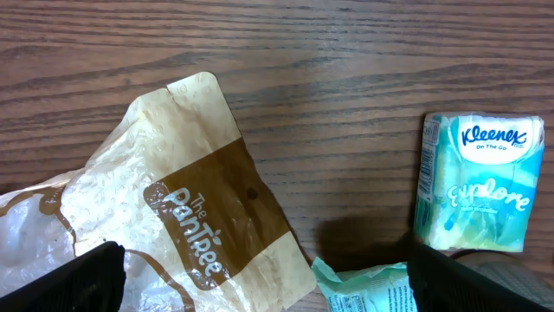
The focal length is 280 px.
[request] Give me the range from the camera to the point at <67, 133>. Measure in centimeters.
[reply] roughly 17.9 cm
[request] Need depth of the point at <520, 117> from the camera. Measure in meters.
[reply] roughly 0.139 m
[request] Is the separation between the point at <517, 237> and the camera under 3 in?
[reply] no
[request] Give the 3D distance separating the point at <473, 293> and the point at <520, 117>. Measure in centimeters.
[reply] roughly 11.7 cm
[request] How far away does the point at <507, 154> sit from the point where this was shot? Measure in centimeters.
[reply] roughly 14.0 cm
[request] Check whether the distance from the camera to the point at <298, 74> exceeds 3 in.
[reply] yes
